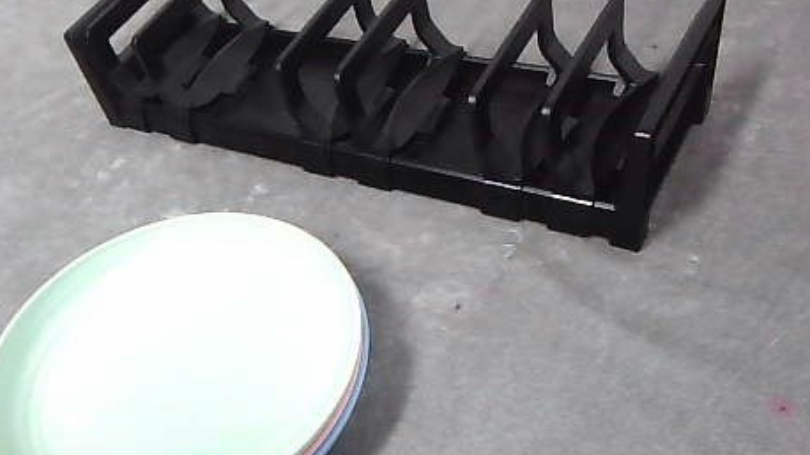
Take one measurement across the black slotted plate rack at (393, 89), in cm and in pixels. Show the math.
Real size ≈ 41.2 cm
Edges: (82, 71), (701, 123)
Size in the image = √((701 − 82)² + (123 − 71)²) = 621 px
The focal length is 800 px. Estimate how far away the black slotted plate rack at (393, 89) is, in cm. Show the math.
Depth = focal length × real size ÷ size in the image = 800 × 41.2 ÷ 621 = 53.1 cm
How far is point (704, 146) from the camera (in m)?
0.460
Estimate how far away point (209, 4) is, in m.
0.636
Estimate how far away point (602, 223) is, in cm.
42.9
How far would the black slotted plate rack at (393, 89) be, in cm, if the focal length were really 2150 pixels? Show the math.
Depth = focal length × real size ÷ size in the image = 2150 × 41.2 ÷ 621 = 142.6 cm
